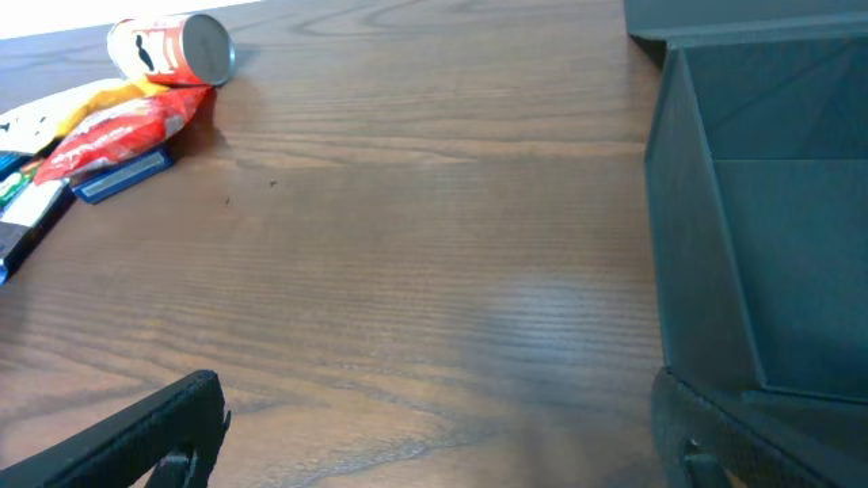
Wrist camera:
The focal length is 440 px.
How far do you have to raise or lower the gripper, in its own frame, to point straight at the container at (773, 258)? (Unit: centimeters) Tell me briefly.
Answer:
Move 3.0 cm down.
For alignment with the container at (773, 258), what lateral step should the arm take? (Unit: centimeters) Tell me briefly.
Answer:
Around 17.6 cm right.
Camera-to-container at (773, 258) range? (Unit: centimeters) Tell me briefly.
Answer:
It's roughly 22.5 cm from the lens.
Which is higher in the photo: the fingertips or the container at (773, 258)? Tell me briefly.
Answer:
The container at (773, 258) is higher in the photo.
